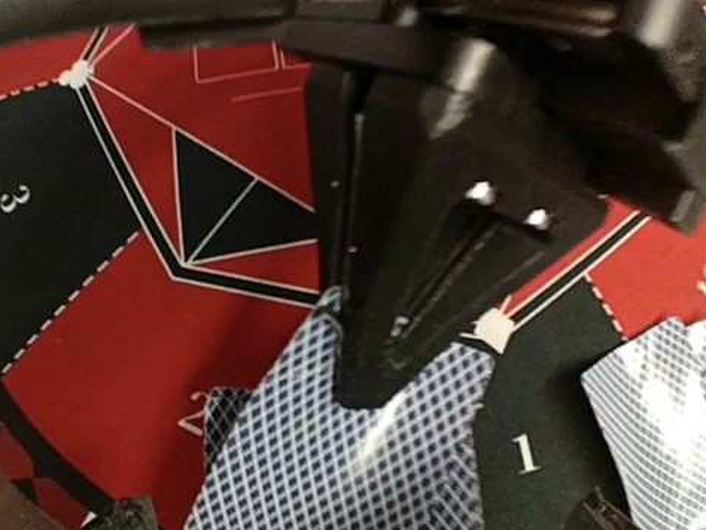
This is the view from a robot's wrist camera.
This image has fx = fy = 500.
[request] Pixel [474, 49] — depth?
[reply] Pixel [474, 49] appears at a camera distance of 2.8 inches.
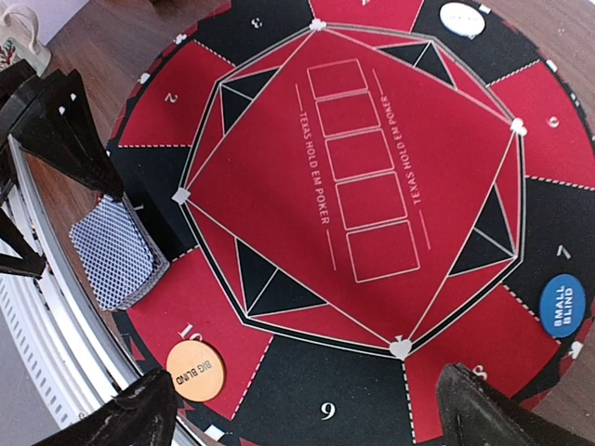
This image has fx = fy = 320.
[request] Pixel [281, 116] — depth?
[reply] Pixel [281, 116] appears at a camera distance of 9.8 inches.
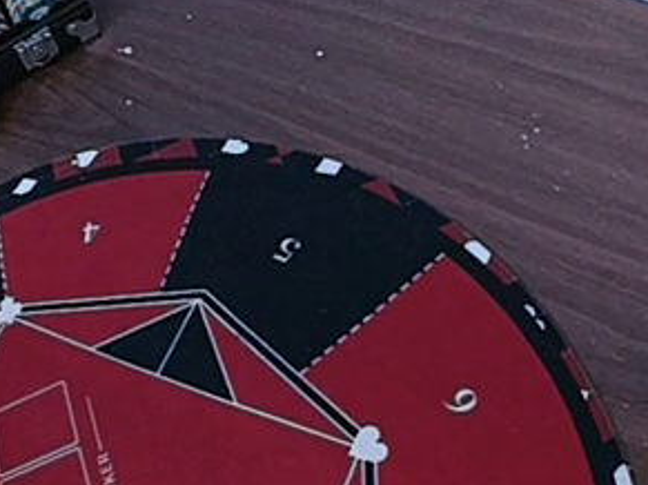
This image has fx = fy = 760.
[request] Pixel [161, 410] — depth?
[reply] Pixel [161, 410] appears at a camera distance of 13.0 inches.
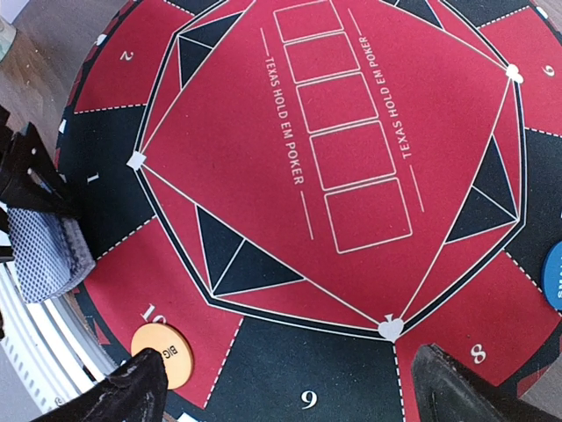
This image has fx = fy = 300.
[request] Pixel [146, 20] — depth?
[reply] Pixel [146, 20] appears at a camera distance of 8.5 inches.
